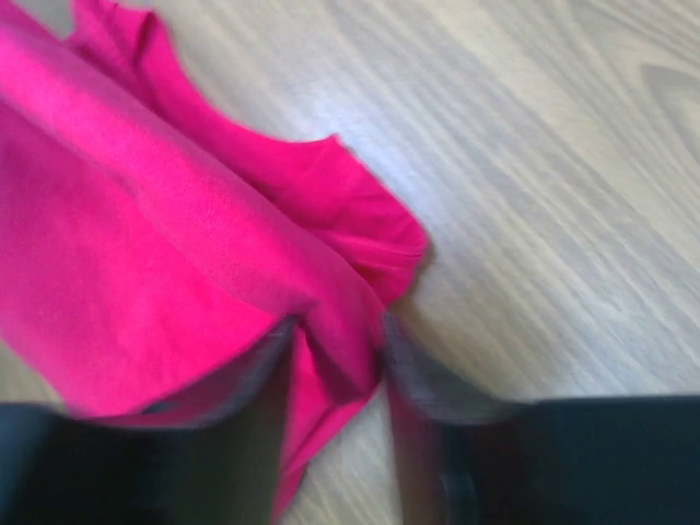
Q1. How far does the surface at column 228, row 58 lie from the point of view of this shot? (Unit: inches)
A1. 9.5 in

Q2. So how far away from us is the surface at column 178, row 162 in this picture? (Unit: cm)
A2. 17.1 cm

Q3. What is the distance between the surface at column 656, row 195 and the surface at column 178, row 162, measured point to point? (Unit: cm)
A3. 19.5 cm

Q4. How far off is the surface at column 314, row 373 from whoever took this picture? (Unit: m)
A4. 0.189 m

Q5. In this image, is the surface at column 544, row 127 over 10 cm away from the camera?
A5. Yep

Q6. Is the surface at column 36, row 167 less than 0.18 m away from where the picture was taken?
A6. Nope

